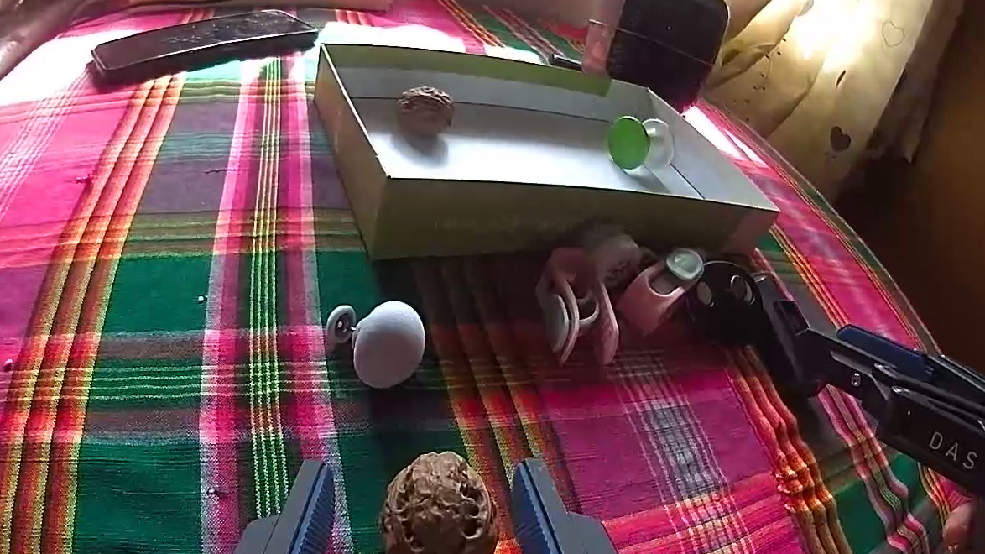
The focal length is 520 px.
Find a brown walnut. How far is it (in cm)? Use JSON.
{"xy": [439, 514], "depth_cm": 10.8}
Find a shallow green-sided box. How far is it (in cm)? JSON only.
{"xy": [556, 208], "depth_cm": 18.9}
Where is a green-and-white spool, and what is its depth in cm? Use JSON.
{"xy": [638, 141], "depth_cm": 27.6}
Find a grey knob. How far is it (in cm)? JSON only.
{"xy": [390, 342], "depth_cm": 14.3}
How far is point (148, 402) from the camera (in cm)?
13.6
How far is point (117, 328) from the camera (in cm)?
14.9
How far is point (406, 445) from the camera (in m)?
0.146
